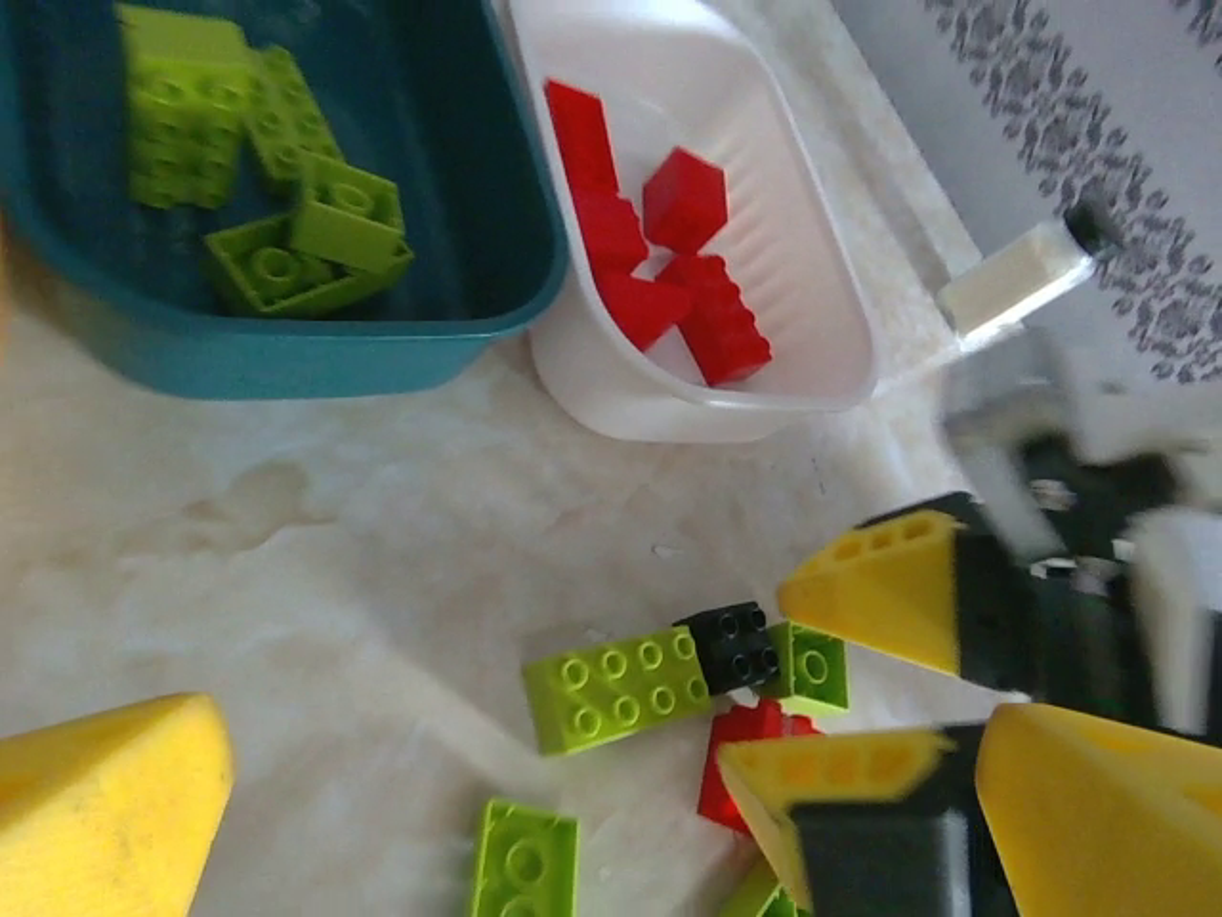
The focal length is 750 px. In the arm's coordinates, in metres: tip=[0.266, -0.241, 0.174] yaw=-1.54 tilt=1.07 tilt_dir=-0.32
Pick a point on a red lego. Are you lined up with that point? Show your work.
Red lego: at (684, 191)
Where the gripper would land, going straight down: (306, 816)
Error right in the image ≈ 0.121 m
Error up in the image ≈ 0.286 m
Image right, in the arm's axes = (cos(yaw), sin(yaw)) = (cos(-1.54), sin(-1.54)) = (0.031, -1.000)
Image up, in the arm's axes = (-sin(yaw), cos(yaw)) = (1.000, 0.031)
Move = error right × image right + error up × image up = 0.121 × (0.031, -1.000) + 0.286 × (1.000, 0.031) = (0.290, -0.112) m
Target = tip + move = (0.266, -0.241) + (0.290, -0.112) = (0.556, -0.353) m
Length of the move = √(0.290² + (-0.112)²) = 0.311 m
Lined up (within 0.02 m)? 0.311 ≥ 0.02, so no
